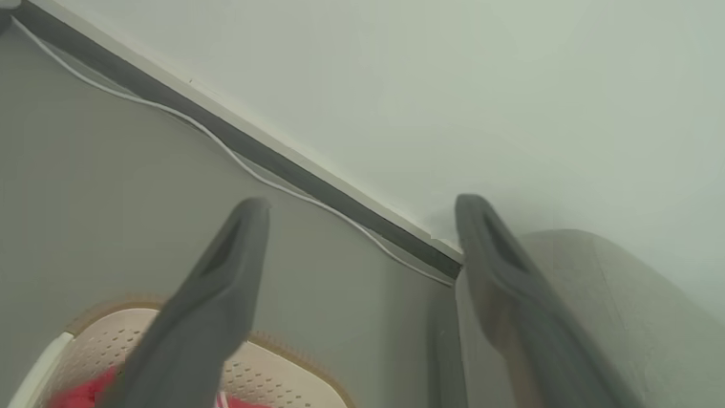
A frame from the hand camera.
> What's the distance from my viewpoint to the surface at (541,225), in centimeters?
87.5
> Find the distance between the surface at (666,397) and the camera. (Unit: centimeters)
49.3
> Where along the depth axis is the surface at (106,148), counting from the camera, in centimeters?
64.1
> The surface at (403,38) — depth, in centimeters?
62.7
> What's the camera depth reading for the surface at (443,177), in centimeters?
81.2
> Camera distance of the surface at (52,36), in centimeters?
65.6
